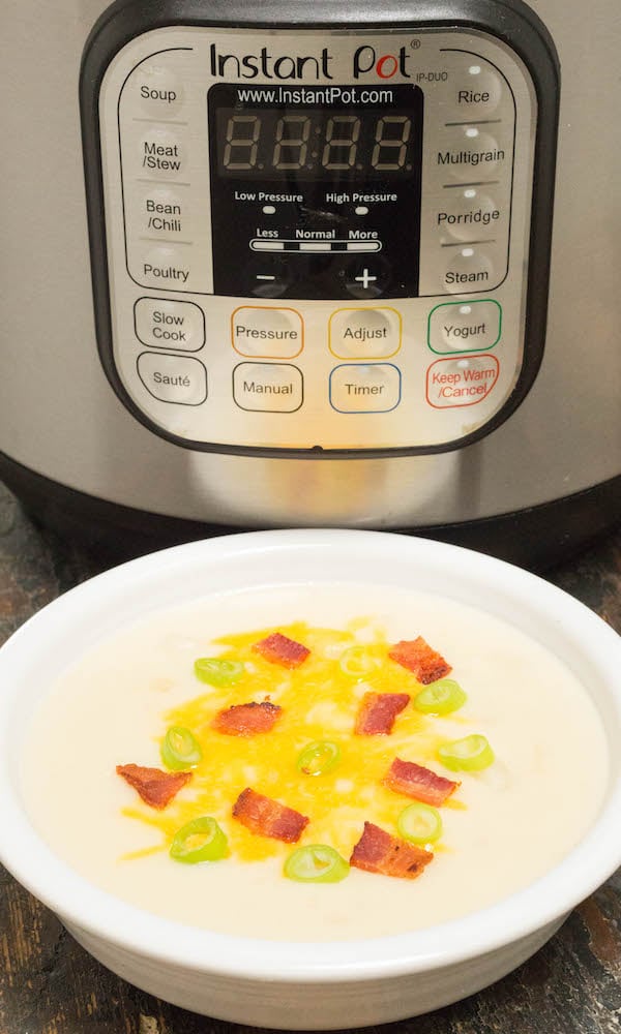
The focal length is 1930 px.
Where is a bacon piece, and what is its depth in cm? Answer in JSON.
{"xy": [388, 854], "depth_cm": 54.3}
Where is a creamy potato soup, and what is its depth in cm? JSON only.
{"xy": [316, 762], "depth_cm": 57.9}
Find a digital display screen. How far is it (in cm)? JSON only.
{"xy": [317, 143], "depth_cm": 60.2}
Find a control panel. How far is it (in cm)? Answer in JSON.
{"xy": [315, 236], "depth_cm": 61.8}
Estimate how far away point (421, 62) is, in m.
0.592
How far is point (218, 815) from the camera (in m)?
0.564
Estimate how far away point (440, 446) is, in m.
0.659
